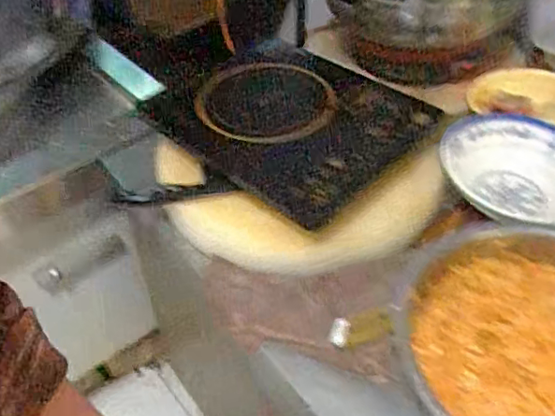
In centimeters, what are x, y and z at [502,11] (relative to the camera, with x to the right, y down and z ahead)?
(34.9, -30.7, 89.2)

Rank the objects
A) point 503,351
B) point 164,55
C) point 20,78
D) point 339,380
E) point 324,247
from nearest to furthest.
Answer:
point 503,351 < point 339,380 < point 324,247 < point 20,78 < point 164,55

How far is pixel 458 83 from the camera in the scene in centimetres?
98.8

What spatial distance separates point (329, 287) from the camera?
695 mm

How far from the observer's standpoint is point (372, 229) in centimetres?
73.6

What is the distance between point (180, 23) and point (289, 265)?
2.542 feet

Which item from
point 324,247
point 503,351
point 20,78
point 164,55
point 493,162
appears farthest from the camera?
point 164,55

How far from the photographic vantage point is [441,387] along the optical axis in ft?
1.805

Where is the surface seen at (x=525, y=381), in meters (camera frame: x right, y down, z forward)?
(0.216, 0.151, 0.527)

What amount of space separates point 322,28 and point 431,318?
0.786 meters

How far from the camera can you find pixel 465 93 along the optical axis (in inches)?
38.23

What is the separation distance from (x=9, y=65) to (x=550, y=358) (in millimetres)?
1058

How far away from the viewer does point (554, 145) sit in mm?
814

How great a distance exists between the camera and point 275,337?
0.669 meters

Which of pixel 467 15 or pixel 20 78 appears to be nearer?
pixel 467 15

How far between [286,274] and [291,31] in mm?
771

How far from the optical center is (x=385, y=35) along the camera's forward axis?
922 mm

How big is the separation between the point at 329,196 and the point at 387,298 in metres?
0.166

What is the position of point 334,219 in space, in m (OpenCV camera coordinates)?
(0.074, 0.014, 0.754)

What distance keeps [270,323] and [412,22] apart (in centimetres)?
51.9

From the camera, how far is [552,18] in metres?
1.022

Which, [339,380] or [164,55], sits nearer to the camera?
[339,380]

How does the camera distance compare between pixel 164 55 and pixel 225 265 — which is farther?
pixel 164 55
